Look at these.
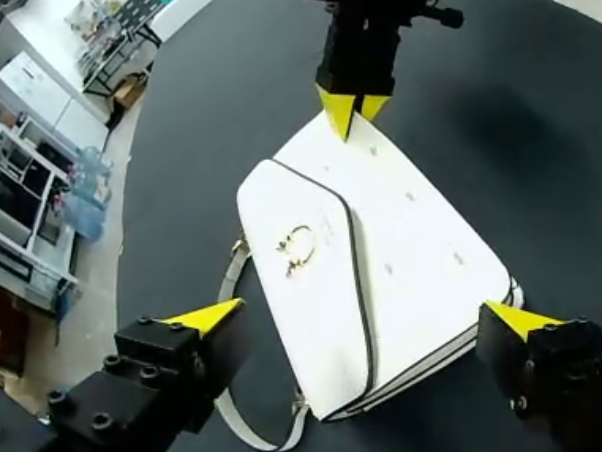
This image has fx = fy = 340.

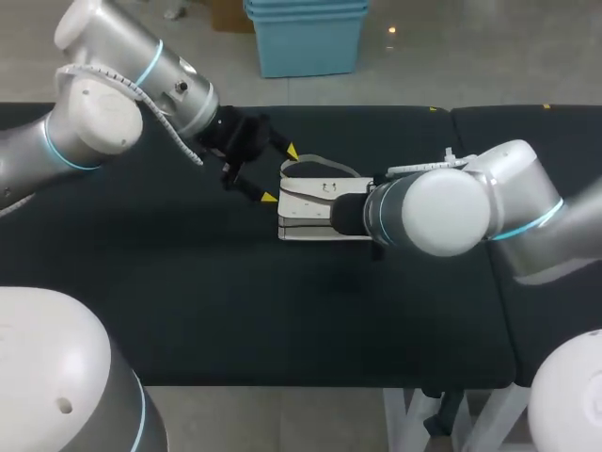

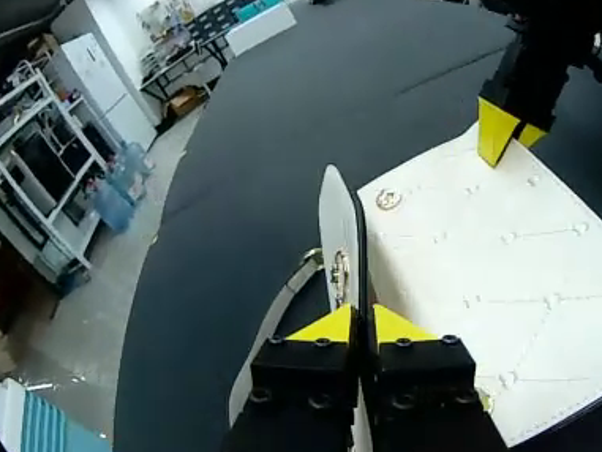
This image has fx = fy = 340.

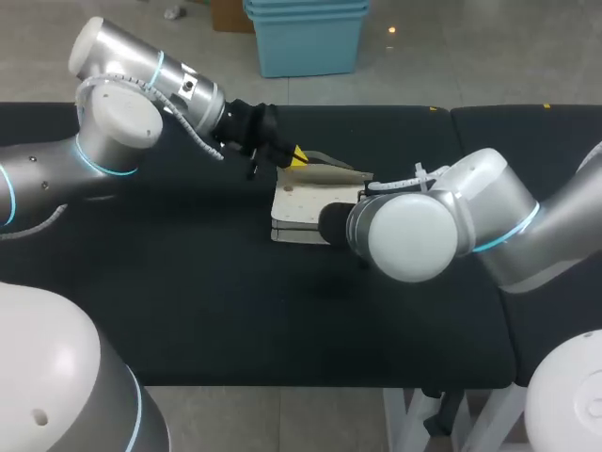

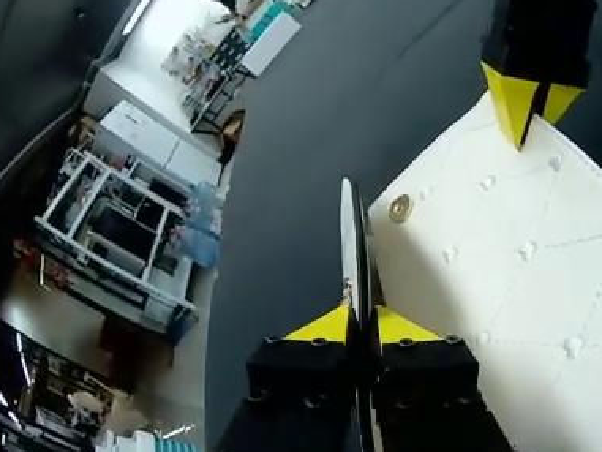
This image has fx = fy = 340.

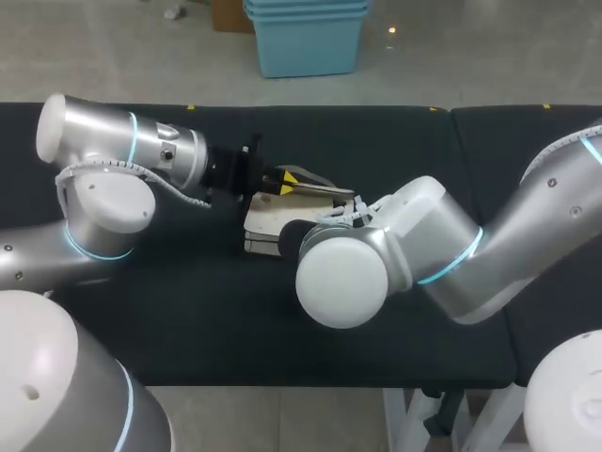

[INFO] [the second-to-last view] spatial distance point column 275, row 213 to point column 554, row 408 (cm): 43.0
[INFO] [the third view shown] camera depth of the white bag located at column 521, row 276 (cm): 13.3
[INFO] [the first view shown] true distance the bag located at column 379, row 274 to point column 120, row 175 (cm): 363.4
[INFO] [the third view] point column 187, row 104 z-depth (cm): 469.7
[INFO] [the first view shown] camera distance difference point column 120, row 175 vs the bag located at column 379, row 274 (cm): 300.3
